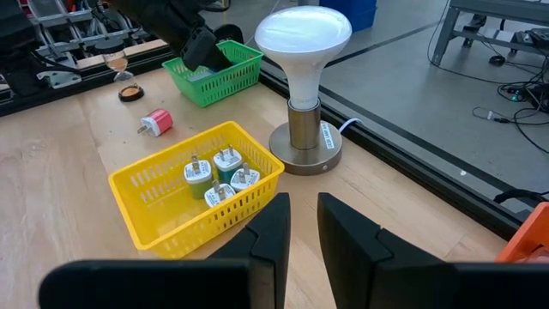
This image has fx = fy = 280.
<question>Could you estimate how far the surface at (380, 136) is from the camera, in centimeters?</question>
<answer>37.5 cm</answer>
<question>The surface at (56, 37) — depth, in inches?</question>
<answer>67.1 in</answer>
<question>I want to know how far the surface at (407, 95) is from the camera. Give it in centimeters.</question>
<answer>205.7 cm</answer>
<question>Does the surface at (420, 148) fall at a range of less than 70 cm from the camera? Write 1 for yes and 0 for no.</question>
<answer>0</answer>
